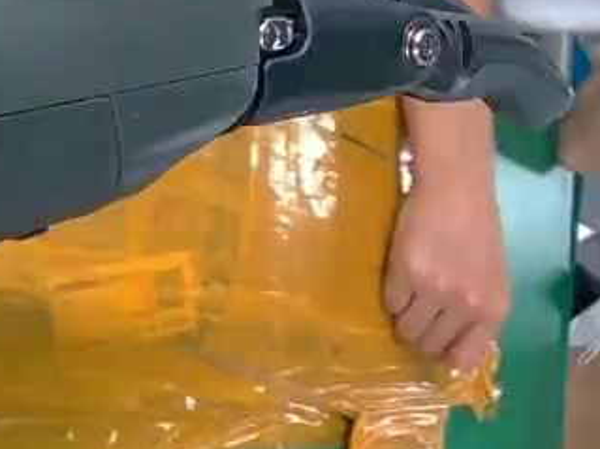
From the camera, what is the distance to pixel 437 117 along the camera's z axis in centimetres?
48.6

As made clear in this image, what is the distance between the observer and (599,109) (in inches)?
29.22

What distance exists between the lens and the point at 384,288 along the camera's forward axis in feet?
1.604

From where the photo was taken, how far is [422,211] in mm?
484

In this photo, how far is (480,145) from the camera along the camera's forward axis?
1.637 feet
